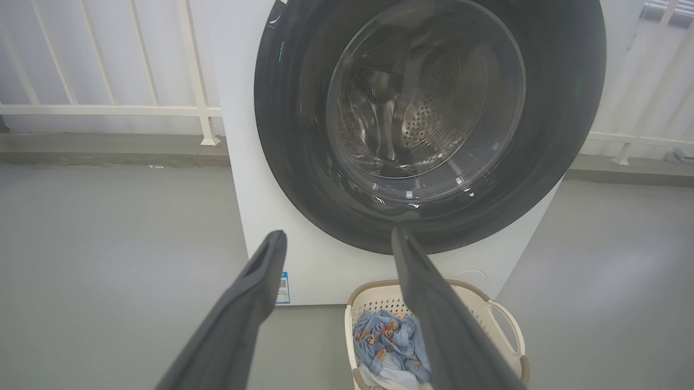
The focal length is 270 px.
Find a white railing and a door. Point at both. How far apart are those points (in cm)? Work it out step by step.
White railing: at (109, 110), depth ≈ 101.2 cm
Door: at (293, 163), depth ≈ 38.3 cm
Gap across the image ≈ 89.5 cm
Depth gap = 101.2 - 38.3 = 62.9 cm
Distance = √(gap across the image² + depth gap²) = √(89.5² + 62.9²) = 109.4 cm
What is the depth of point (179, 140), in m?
1.168
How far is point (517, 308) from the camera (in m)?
0.646
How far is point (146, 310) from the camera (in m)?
0.572
